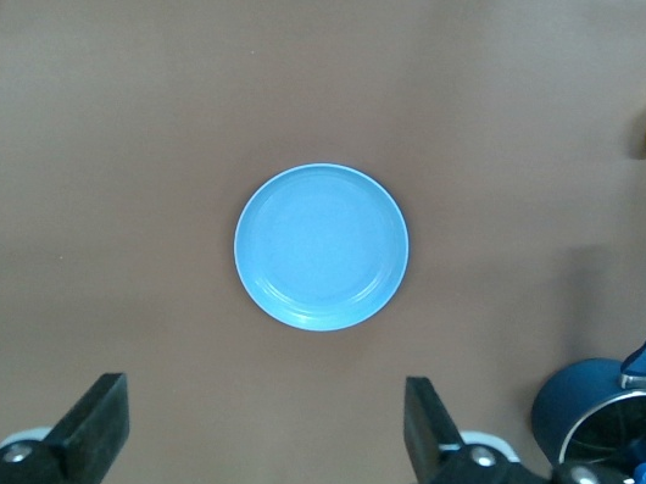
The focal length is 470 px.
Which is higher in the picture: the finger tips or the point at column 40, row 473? the finger tips
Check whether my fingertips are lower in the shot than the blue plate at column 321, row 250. yep
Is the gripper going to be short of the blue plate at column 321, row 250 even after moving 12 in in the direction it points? yep
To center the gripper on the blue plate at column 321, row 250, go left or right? right
